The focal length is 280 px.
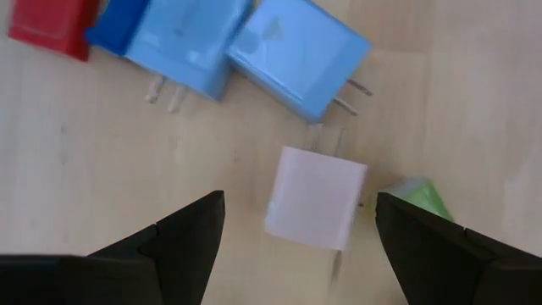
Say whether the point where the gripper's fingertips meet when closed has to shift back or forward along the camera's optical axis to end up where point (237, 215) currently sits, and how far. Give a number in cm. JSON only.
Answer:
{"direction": "forward", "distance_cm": 5.1}

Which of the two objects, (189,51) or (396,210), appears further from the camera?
(189,51)

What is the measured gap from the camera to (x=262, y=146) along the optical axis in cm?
16.1

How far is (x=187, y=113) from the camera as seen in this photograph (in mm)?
161

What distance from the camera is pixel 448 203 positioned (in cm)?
15.9

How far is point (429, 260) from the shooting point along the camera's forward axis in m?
0.074

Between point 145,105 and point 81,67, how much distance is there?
45mm

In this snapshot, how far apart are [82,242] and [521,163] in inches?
10.37

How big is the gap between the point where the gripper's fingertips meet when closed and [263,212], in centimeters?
5.5

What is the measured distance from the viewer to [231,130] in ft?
0.527

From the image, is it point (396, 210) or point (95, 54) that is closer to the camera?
point (396, 210)

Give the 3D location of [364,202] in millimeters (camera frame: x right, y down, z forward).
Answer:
(53, 28, 160)

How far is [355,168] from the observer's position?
0.133 meters

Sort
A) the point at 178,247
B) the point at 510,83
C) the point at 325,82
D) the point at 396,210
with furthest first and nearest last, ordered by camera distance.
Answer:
the point at 510,83 → the point at 325,82 → the point at 396,210 → the point at 178,247

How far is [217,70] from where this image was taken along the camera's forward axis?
0.137 m

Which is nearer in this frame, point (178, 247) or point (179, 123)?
point (178, 247)

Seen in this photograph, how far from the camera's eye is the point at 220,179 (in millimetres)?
161

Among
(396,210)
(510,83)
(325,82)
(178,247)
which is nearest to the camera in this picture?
(178,247)

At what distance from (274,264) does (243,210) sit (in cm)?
3.7

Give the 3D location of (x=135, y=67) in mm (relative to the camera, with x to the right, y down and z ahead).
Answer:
(-82, -52, 161)

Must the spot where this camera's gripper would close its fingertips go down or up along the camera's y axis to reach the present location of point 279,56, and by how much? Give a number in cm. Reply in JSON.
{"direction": "up", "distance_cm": 6.6}

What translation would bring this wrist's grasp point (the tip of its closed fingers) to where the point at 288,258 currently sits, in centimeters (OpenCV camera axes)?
(-0.1, 4.2, 5.1)

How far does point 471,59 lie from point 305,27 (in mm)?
105

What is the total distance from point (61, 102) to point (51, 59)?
0.085 feet

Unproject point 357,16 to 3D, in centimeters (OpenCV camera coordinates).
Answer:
(4.9, -8.1, 16.0)

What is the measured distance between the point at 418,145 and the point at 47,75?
224 mm

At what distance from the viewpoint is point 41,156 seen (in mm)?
162
